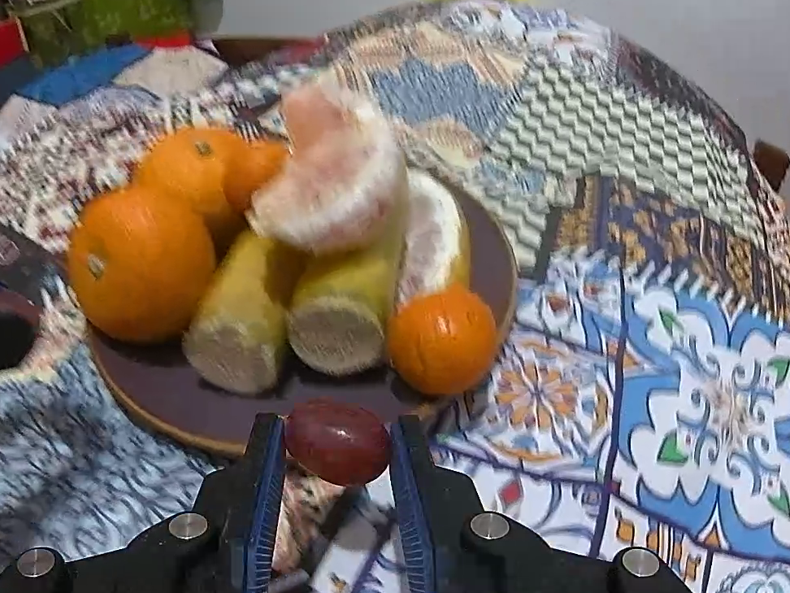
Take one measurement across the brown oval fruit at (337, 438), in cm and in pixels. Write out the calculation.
True span ≈ 1.9 cm
Edge pixels: (327, 481), (346, 406)
Span in pixels = √((346 - 327)² + (481 - 406)²) = 77 px
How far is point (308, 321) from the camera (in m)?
0.17
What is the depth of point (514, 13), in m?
0.47
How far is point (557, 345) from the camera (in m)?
0.19
